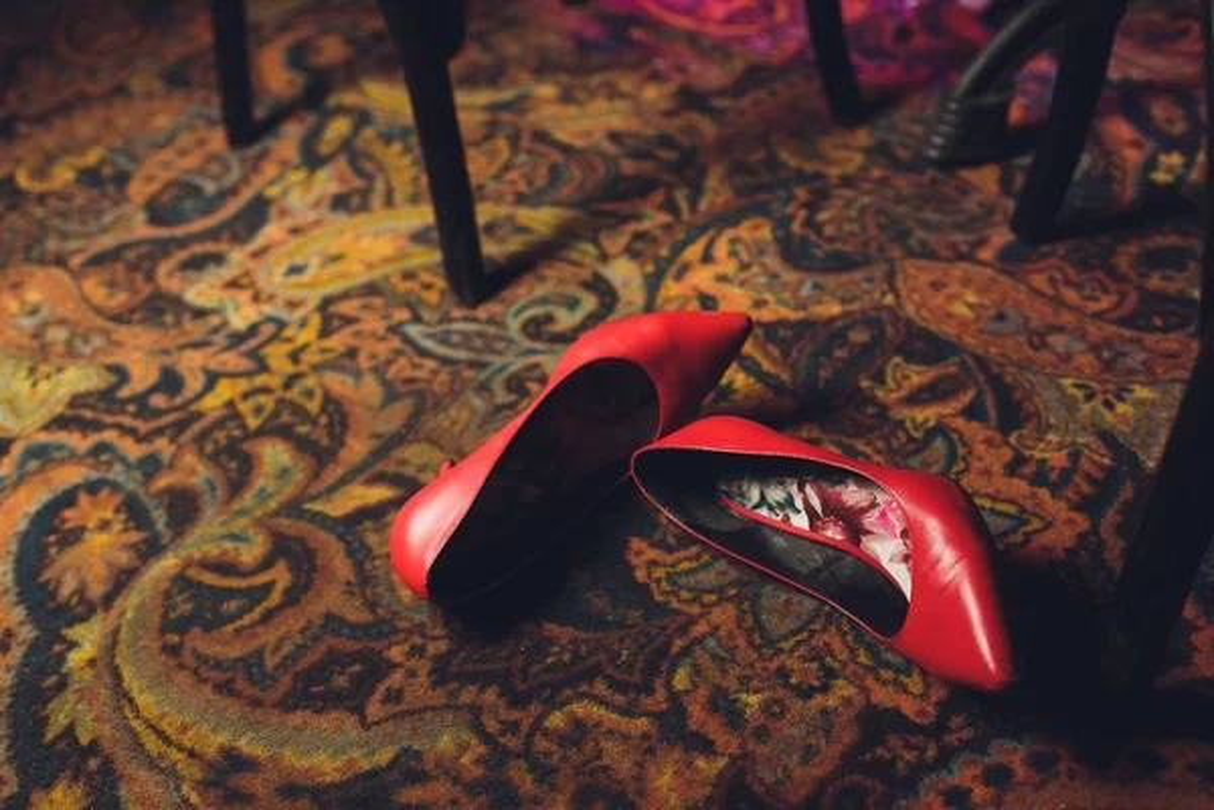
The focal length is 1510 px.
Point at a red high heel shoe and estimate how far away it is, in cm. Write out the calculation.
Location: (844, 539)
Opposite edges: (658, 442), (1006, 632)
Size in the image = √((1006 - 658)² + (632 - 442)²) = 396 px
True size ≈ 23.0 cm
Depth = focal length × true size / size in the image = 1510 × 23.0 / 396 = 87.7 cm
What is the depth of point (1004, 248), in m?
1.092
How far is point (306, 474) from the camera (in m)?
0.966
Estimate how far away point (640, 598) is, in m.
0.875
